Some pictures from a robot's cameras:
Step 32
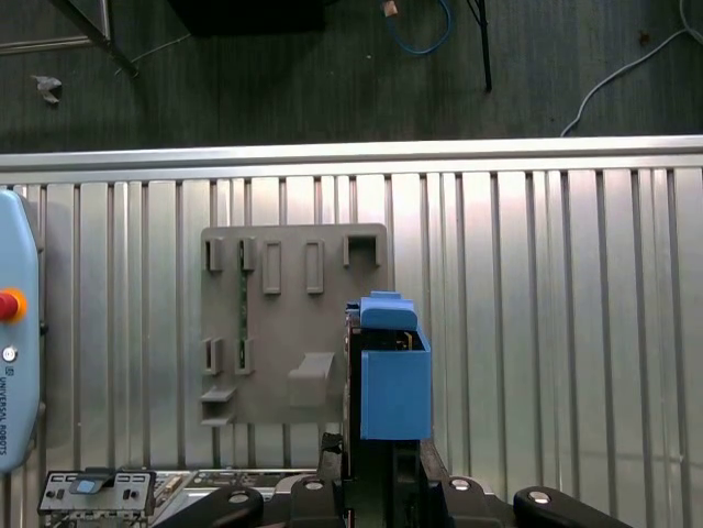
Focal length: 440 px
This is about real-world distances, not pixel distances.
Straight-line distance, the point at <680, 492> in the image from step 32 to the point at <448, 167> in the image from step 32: 17.3 in.
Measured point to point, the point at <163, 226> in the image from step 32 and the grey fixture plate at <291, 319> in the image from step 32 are 7.1 in apart.
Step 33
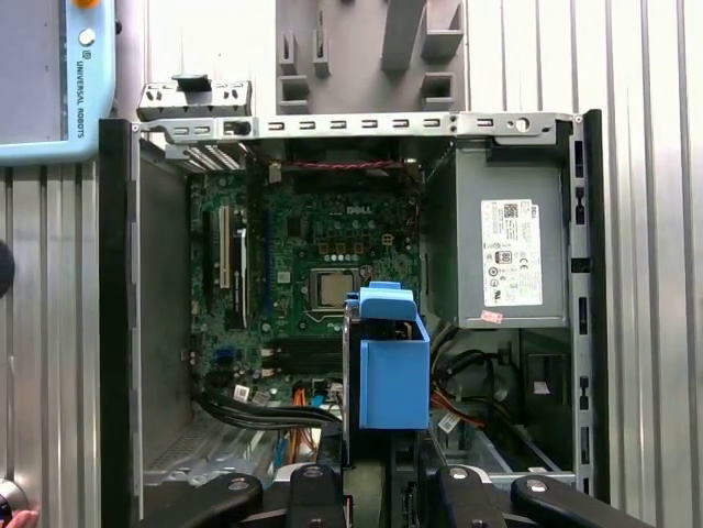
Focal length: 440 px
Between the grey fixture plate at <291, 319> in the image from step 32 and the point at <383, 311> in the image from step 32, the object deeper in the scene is the grey fixture plate at <291, 319> in the image from step 32.
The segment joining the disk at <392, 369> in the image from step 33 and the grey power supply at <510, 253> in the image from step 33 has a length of 8.9 in.
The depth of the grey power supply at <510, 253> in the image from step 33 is 12.5 in.
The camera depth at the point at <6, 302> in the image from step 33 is 19.0 in.
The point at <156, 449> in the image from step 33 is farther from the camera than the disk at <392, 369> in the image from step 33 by 9.1 in.
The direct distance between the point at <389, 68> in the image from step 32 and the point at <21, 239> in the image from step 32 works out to 45.0 in.
